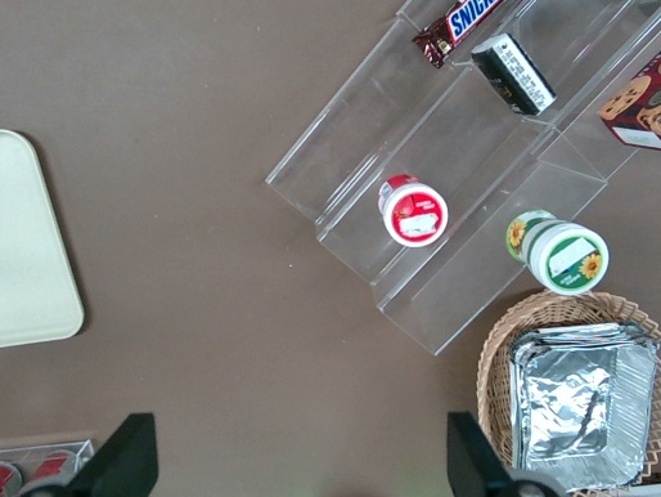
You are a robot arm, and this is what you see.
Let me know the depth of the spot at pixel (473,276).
53.9cm
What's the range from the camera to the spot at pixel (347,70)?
54.9cm
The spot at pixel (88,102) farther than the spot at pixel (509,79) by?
14.5cm
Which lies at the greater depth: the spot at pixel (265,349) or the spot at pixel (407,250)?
the spot at pixel (265,349)
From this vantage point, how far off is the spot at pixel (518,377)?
57.8cm
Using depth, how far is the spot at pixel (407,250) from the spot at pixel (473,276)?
7.6cm
